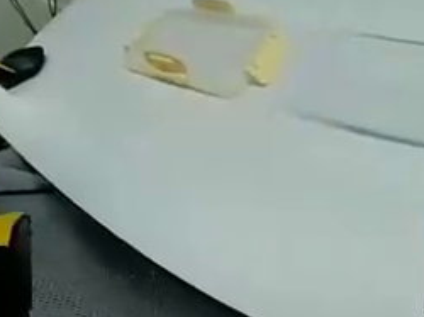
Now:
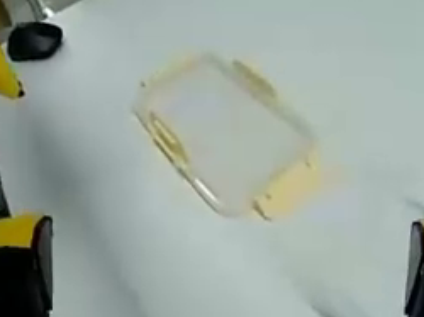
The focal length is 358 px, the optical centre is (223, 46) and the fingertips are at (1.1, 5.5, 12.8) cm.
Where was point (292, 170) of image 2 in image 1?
[266, 44]
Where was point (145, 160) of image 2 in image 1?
[150, 91]
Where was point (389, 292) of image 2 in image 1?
[376, 95]
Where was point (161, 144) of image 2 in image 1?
[159, 74]
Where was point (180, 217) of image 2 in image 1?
[193, 113]
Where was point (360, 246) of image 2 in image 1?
[339, 74]
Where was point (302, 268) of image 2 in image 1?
[302, 104]
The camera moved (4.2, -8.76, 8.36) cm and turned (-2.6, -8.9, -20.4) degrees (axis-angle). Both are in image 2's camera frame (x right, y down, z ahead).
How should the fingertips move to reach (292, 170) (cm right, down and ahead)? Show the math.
In image 1: (266, 44)
Lens distortion: small
With the camera's turn undone = (266, 44) rotated by (2.6, 8.9, 20.4) degrees = (324, 53)
Disparity in y = 53 - 170 = -117 px
Pixels from centre = 53 - 46 = 7 px
Depth = (focal length * move down - pixels from centre * move ahead) / disparity = (358 * (-8.76) - 7 * 8.36) / (-117) = (-3136.08 - 58.52) / (-117) = -3194.6 / (-117) = 27.3 cm
Right of the camera ~ 5.6 cm
Down from the camera ~ 10.0 cm
Offset = (right, down, depth) - fingertips = (5.6, 10.0, 27.3) - (1.1, 5.5, 12.8) = (4.5, 4.5, 14.5) cm
Would closing now pinch that exact spot? no
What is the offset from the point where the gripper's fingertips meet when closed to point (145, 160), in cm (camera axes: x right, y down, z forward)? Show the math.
In image 1: (150, 91)
Lens distortion: small
With the camera's turn undone = (150, 91) rotated by (2.6, 8.9, 20.4) degrees = (198, 56)
Disparity in y = 56 - 160 = -104 px
Pixels from centre = 56 - 46 = 10 px
Depth = (focal length * move down - pixels from centre * move ahead) / disparity = (358 * (-8.76) - 10 * 8.36) / (-104) = (-3136.08 - 83.6) / (-104) = -3219.68 / (-104) = 31.0 cm
Right of the camera ~ -7.2 cm
Down from the camera ~ 10.4 cm
Offset = (right, down, depth) - fingertips = (-7.2, 10.4, 31.0) - (1.1, 5.5, 12.8) = (-8.3, 4.9, 18.2) cm
Would closing now pinch that exact spot? no
